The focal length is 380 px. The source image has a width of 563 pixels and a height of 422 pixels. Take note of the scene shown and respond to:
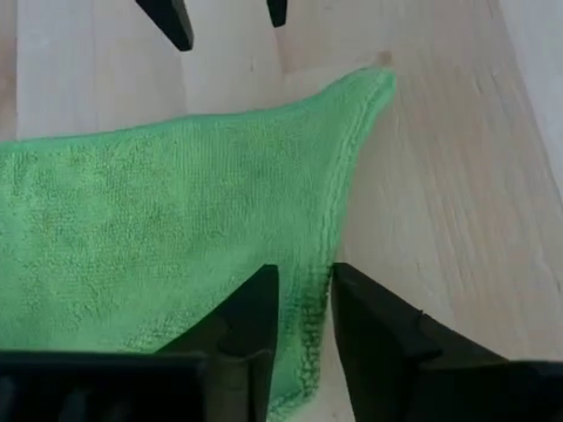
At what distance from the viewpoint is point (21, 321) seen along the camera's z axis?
0.153 metres

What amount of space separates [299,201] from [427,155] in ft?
0.172

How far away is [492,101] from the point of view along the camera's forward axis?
0.483 feet

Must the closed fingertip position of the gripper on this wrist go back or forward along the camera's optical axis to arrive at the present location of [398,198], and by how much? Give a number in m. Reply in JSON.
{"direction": "forward", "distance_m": 0.037}

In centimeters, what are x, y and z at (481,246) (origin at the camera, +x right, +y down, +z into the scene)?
(7.2, 1.3, 13.9)

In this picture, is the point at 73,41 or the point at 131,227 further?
the point at 73,41

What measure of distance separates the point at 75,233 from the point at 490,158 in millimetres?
168

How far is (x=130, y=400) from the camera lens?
36mm

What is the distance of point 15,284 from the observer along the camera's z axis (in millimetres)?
157

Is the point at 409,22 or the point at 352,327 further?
the point at 409,22

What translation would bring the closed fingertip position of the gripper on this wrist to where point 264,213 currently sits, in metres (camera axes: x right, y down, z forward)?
(-0.013, -0.019, 0.037)

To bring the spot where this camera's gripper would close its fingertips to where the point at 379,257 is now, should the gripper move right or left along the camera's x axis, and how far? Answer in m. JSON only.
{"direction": "right", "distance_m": 0.030}

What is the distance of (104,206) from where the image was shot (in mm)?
158

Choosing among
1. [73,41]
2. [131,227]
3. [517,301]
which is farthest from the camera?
[73,41]

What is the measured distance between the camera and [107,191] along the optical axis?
0.159 meters

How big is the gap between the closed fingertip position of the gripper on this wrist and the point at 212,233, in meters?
0.053

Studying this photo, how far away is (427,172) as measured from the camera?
14.7 cm

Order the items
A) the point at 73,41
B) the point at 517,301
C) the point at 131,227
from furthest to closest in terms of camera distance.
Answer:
the point at 73,41, the point at 131,227, the point at 517,301

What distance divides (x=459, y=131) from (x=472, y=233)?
0.039 meters

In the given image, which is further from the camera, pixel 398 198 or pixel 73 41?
pixel 73 41

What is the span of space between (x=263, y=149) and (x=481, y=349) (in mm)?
110

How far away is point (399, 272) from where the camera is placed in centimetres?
14.2

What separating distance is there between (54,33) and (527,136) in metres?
0.221

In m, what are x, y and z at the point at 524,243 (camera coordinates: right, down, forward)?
(0.086, 0.011, 0.137)

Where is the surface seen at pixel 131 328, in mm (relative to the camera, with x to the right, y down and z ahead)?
(-60, 47, 148)

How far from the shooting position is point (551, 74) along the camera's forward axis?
145mm

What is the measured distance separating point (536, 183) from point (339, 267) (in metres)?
0.090
